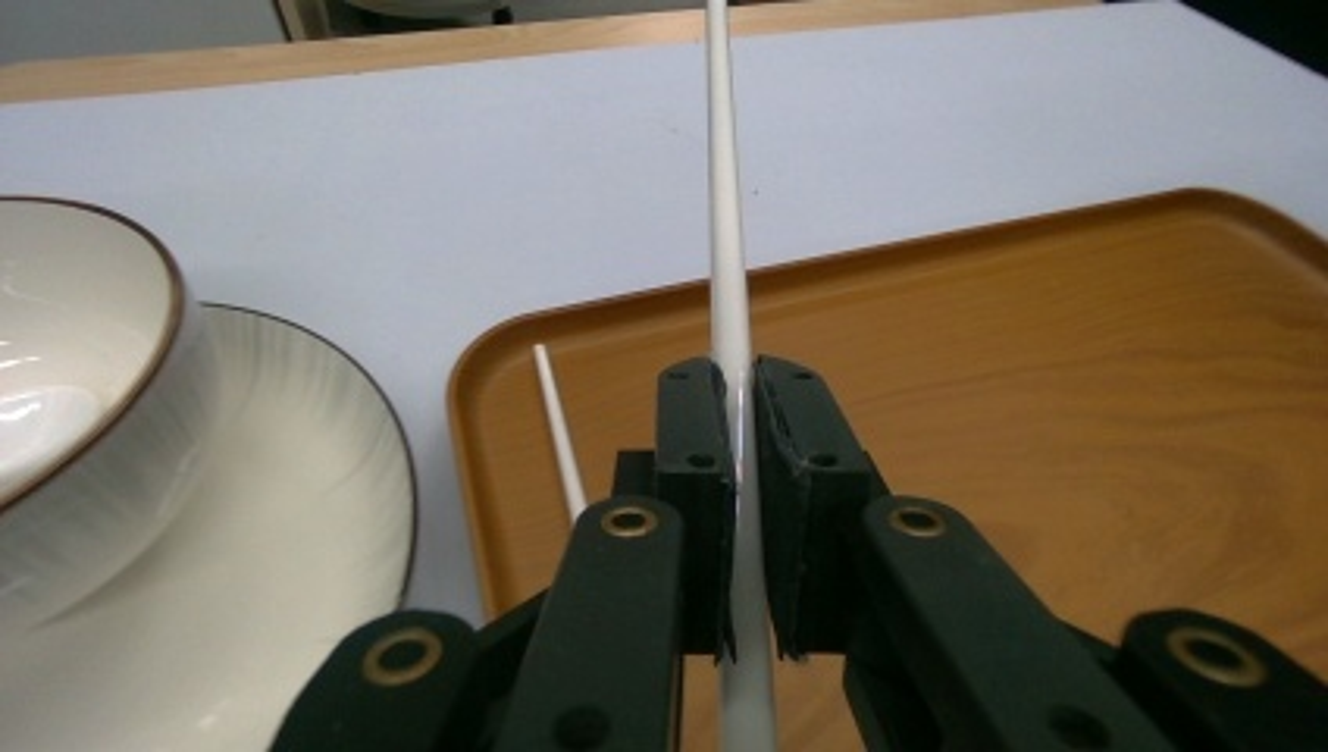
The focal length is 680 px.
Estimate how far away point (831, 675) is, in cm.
17.2
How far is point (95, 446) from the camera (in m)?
0.126
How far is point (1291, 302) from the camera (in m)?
0.283
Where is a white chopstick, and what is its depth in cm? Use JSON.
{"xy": [743, 675], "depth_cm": 8.1}
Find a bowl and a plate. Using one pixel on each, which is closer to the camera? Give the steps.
Bowl: at (108, 355), depth ≈ 18.2 cm
Plate: at (173, 665), depth ≈ 16.1 cm
Compare the depths: 16.1 < 18.2
Answer: plate
